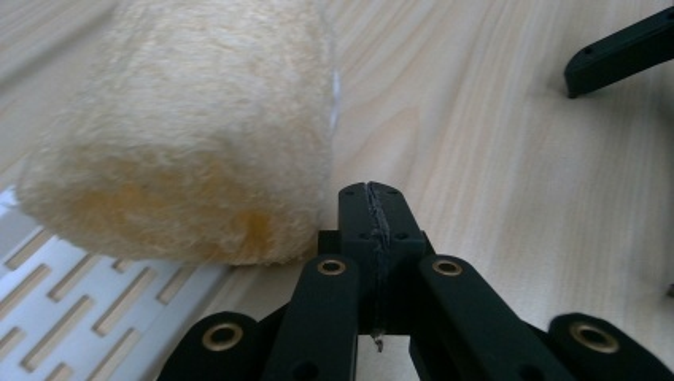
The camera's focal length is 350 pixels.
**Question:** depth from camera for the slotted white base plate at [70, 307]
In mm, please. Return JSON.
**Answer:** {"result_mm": 102}

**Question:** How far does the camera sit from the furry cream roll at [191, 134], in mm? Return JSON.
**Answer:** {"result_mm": 63}

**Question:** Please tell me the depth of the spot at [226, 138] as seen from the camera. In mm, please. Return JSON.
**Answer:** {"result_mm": 66}

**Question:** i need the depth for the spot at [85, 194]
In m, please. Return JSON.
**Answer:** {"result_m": 0.065}

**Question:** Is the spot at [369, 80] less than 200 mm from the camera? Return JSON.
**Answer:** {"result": true}

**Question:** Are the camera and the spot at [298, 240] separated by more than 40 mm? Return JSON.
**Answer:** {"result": true}

